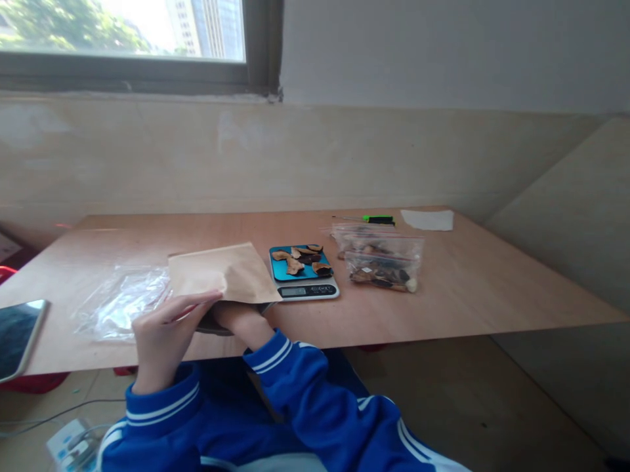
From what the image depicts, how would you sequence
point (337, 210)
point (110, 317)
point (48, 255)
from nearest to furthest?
point (110, 317) < point (48, 255) < point (337, 210)

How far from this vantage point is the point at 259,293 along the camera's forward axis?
306mm

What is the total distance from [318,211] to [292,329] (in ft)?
1.61

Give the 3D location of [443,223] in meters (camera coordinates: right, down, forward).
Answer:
(0.396, -0.050, 0.731)

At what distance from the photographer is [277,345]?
0.26 metres

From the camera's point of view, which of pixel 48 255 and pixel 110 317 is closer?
pixel 110 317

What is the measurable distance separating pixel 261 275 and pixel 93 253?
17.82 inches

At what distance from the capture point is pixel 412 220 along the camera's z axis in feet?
2.43

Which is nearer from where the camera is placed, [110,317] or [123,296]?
[110,317]

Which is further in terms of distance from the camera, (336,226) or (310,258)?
(336,226)

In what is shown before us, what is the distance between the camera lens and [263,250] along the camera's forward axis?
523 mm

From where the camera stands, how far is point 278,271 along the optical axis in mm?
439

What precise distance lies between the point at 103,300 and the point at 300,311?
0.37 meters

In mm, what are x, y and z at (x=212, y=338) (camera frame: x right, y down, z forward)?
(-172, 230, 328)

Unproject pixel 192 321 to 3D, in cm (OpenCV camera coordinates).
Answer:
(-14.2, 13.3, 22.4)

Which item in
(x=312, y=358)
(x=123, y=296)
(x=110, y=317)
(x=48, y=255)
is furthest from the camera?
(x=48, y=255)

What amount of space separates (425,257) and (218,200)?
611 mm

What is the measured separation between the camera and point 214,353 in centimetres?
31.0

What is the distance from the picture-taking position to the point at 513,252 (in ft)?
2.16

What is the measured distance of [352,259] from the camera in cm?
50.8

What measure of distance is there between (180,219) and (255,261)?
39.4 centimetres

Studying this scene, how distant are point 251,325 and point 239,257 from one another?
0.537 ft

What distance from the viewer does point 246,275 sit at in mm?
327
